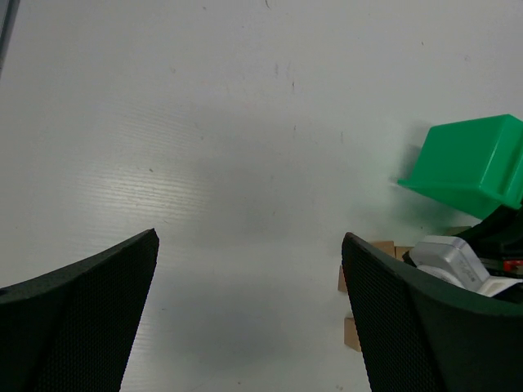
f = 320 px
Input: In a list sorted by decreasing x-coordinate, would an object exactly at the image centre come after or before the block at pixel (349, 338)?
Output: after
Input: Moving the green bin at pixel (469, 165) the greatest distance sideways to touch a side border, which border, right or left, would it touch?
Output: left
